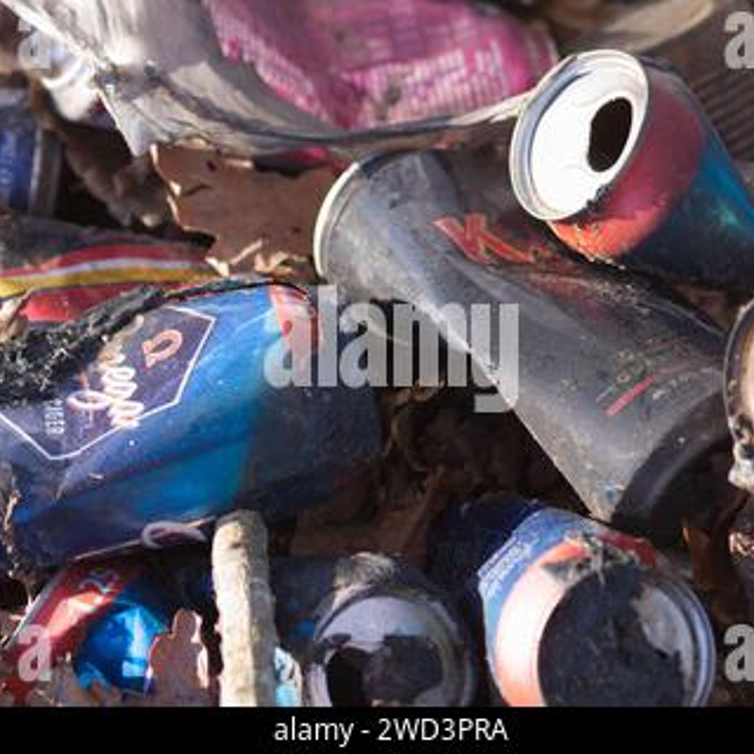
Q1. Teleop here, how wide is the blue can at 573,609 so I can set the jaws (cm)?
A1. 5.8

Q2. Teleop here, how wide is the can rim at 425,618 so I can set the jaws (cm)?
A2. 4.6

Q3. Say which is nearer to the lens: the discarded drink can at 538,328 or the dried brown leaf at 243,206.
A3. discarded drink can

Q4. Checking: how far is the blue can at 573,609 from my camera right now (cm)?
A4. 63.2

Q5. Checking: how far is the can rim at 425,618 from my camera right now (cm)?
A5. 65.9

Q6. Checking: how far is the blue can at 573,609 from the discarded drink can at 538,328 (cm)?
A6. 11.5

